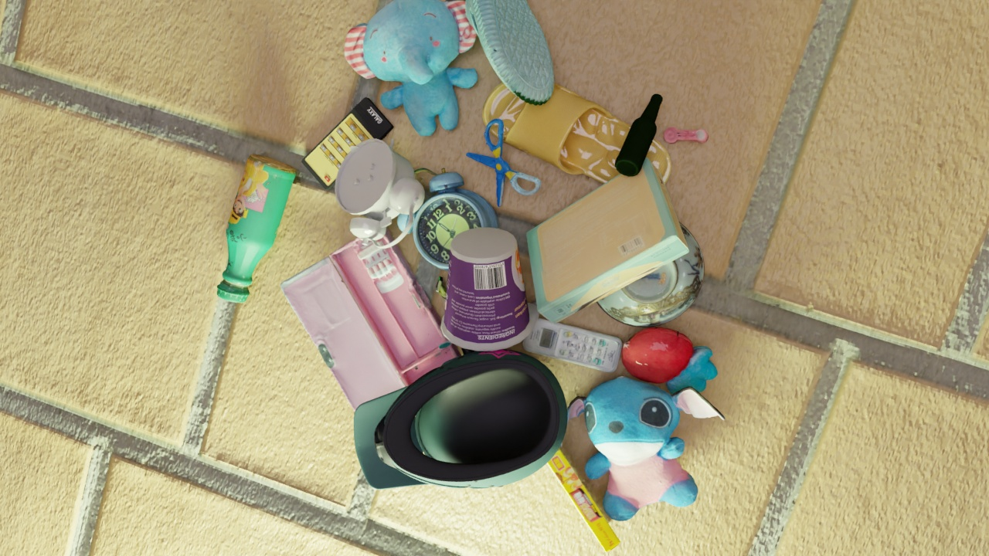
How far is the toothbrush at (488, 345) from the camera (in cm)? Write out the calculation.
Opposite edges: (445, 337), (539, 317)
Actual size parallel to the image plane: about 13.2 cm
Apparent size = sqrt((539 - 445)^2 + (337 - 317)^2) = 96 px
Focal length: about 710 px
Depth = focal length * actual size / apparent size = 710 * 13.2 / 96 = 97.6 cm
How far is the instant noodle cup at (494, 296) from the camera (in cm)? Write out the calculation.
Opposite edges: (489, 227), (489, 351)
Actual size parallel to the image plane: about 15.8 cm
Apparent size = 351 - 227 = 124 px
Depth = focal length * actual size / apparent size = 710 * 15.8 / 124 = 90.5 cm
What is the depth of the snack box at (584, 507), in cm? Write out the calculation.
Opposite edges: (553, 456), (614, 547)
Actual size parallel to the image plane: about 15.2 cm
Apparent size = sqrt((614 - 553)^2 + (547 - 456)^2) = 110 px
Depth = focal length * actual size / apparent size = 710 * 15.2 / 110 = 98.1 cm
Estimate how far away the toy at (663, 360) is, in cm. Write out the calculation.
Opposite edges: (625, 342), (714, 378)
Actual size parallel to the image plane: about 12.7 cm
Apparent size = sqrt((714 - 625)^2 + (378 - 342)^2) = 96 px
Depth = focal length * actual size / apparent size = 710 * 12.7 / 96 = 93.9 cm
